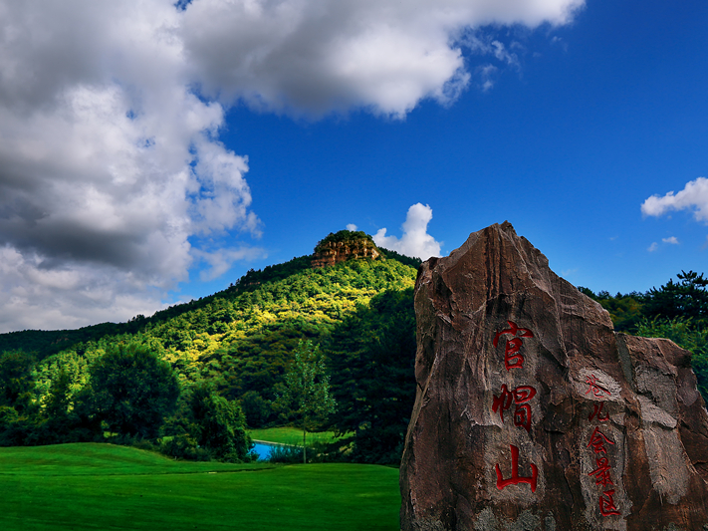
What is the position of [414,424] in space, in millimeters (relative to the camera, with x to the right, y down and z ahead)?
(969, 2539, 7277)

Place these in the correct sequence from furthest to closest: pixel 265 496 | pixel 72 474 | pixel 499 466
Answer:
pixel 72 474 > pixel 265 496 > pixel 499 466

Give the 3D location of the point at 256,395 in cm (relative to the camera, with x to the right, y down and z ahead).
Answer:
(-918, 1226, 4373)

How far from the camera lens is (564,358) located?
24.1ft

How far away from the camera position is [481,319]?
24.8ft

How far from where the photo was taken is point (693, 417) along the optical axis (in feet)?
29.7

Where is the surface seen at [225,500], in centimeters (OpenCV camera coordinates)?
(-378, 694, 1368)

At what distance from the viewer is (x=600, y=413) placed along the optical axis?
7449 millimetres

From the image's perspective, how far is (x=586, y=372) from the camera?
804 centimetres

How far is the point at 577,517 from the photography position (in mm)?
6873

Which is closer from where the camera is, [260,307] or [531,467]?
[531,467]

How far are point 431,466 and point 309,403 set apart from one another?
25189 millimetres

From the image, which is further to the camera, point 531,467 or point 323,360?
point 323,360

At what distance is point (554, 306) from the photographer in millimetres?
7600

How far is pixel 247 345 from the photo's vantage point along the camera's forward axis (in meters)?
53.8

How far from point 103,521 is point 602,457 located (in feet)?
34.5

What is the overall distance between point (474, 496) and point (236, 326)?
56160mm

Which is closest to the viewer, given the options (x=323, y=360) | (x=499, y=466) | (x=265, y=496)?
(x=499, y=466)

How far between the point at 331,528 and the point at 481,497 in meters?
5.47

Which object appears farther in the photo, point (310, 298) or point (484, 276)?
point (310, 298)

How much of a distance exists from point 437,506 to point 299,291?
64.9 m

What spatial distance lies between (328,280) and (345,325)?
32981mm

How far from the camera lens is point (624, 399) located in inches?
303
